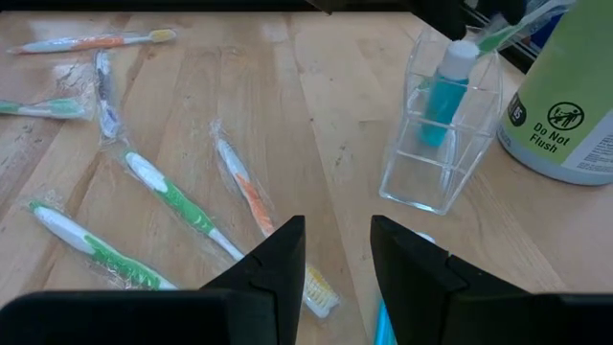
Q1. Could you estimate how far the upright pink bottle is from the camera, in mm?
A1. no upright pink bottle visible

